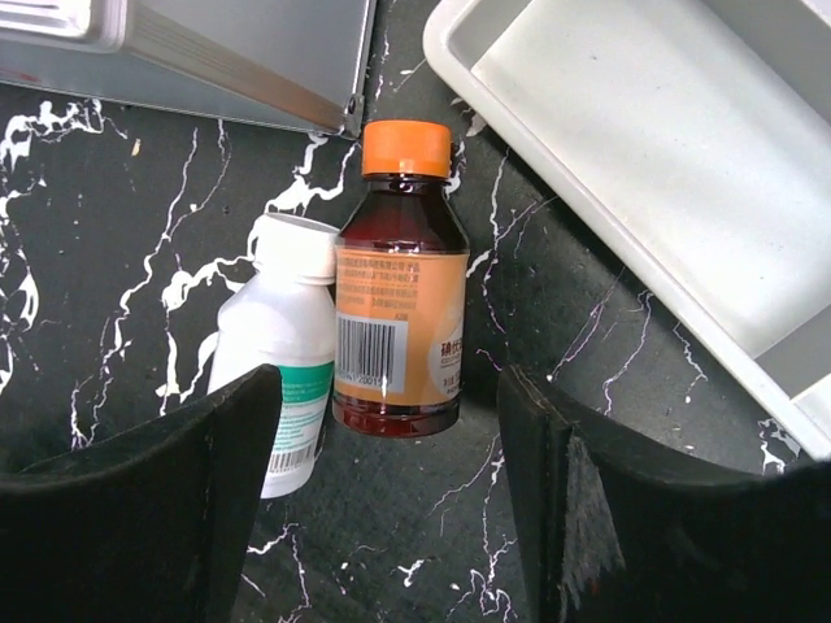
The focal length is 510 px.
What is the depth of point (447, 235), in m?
0.158
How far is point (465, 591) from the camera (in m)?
0.215
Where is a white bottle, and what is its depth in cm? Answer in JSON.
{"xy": [278, 321], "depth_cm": 17.1}
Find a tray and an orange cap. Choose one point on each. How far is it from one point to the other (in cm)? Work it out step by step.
Tray: at (688, 152), depth ≈ 16.2 cm
Orange cap: at (396, 146), depth ≈ 15.4 cm
Difference in the image plane ≈ 9.3 cm
Depth difference = 16.2 - 15.4 = 0.8 cm
Distance = √(difference in the image plane² + depth difference²) = √(9.3² + 0.8²) = 9.3 cm
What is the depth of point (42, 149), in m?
0.232
